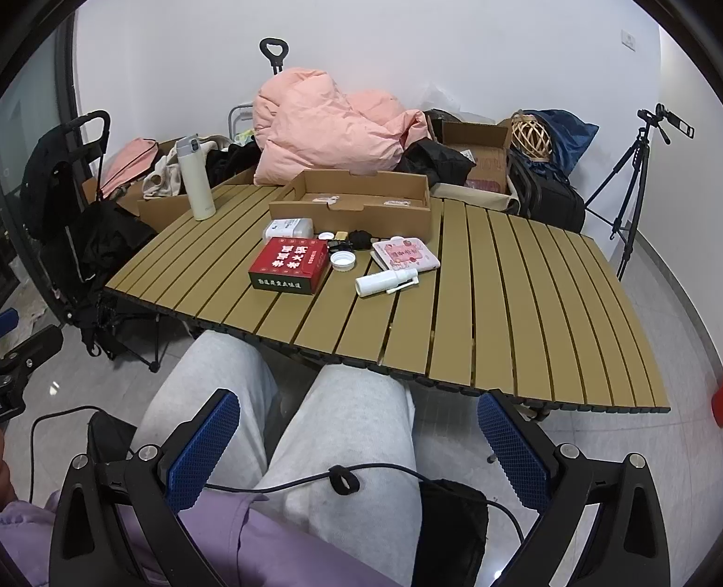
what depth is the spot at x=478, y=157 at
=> 0.764 metres.
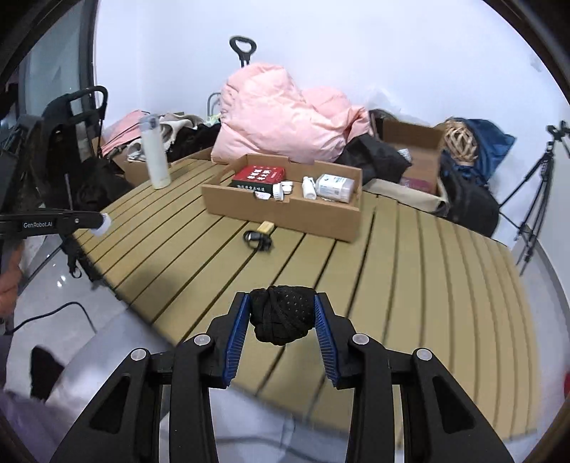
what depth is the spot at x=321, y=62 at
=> 0.751 metres.
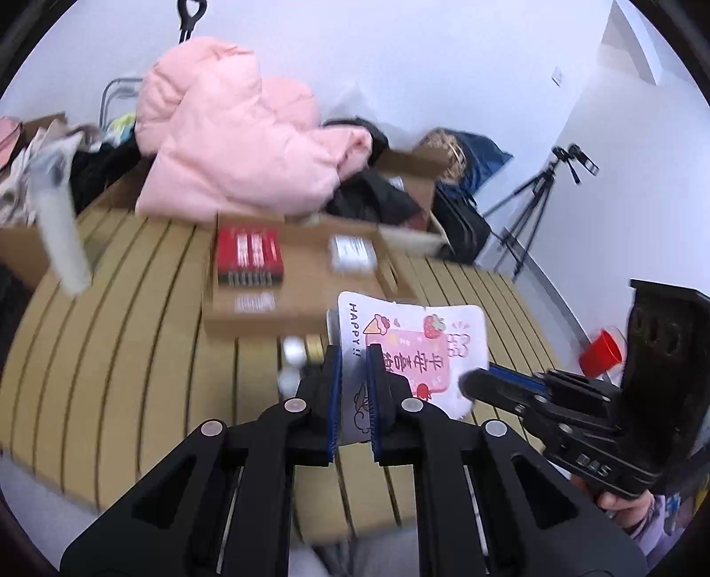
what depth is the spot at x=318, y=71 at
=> 0.700 metres.
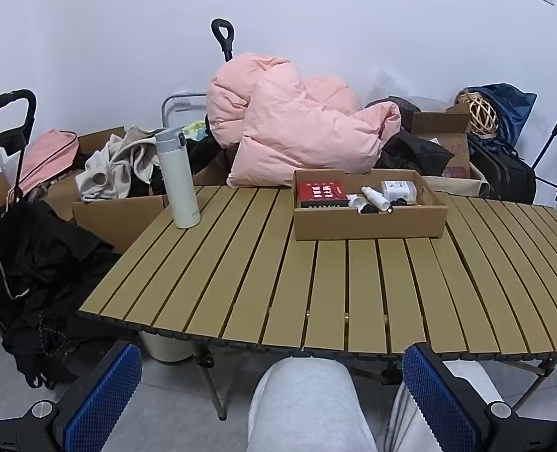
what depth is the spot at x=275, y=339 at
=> 0.403 metres.
